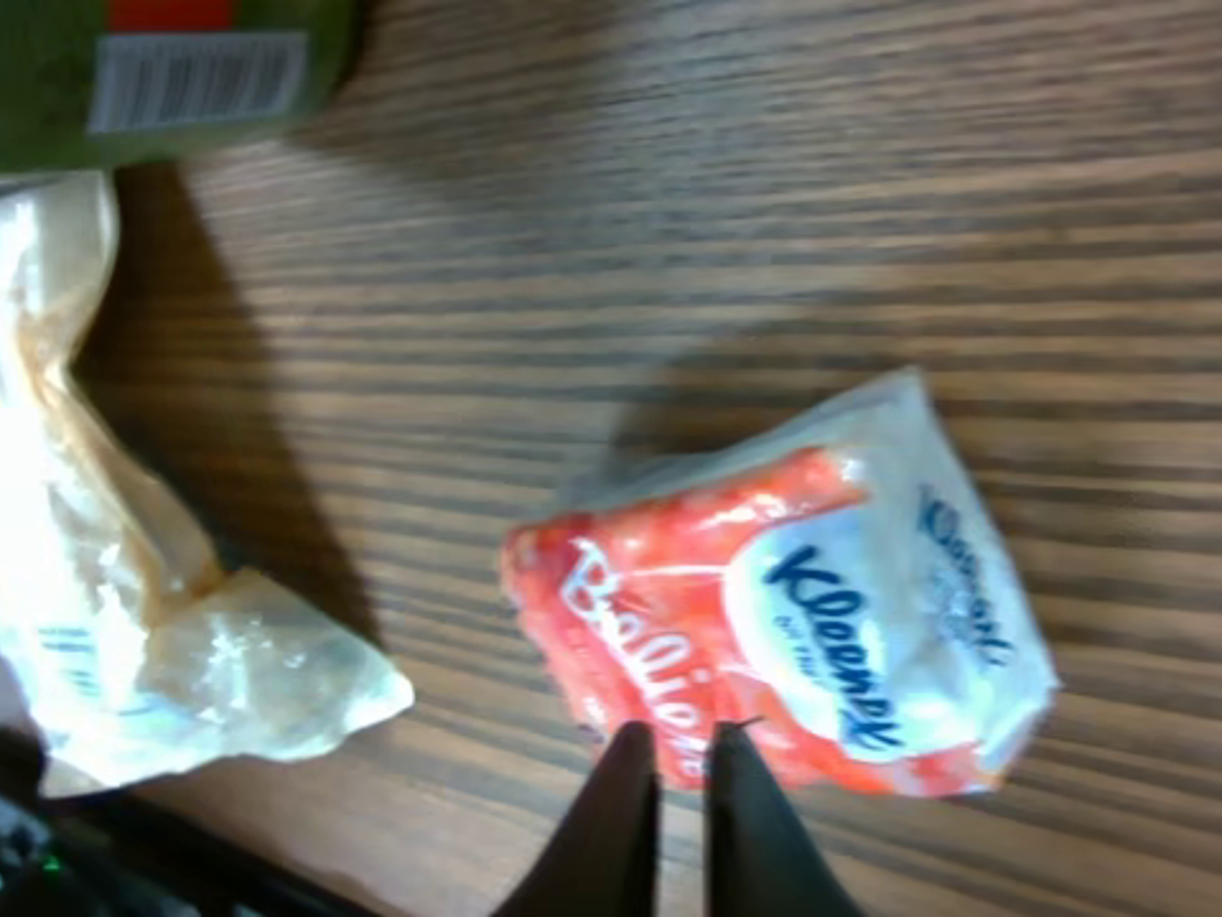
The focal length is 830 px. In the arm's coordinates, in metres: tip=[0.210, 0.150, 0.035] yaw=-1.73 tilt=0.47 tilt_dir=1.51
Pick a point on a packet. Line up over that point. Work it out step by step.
Packet: pixel (772, 584)
Spot straight below the gripper: (734, 679)
Error right in the picture ≈ 0.005 m
Error up in the picture ≈ 0.016 m
Picture right, in the arm's axes = (cos(yaw), sin(yaw)) = (cos(-1.73), sin(-1.73)) = (-0.159, -0.987)
Picture up, in the arm's axes = (-sin(yaw), cos(yaw)) = (0.987, -0.159)
Move = error right × picture right + error up × picture up = 0.005 × (-0.159, -0.987) + 0.016 × (0.987, -0.159) = (0.015, -0.007) m
Goal = tip + move = (0.210, 0.150) + (0.015, -0.007) = (0.225, 0.143) m
Length of the move = √(0.015² + (-0.007)²) = 0.017 m
Already lined up (within 0.02 m)? 0.017 < 0.02, so yes
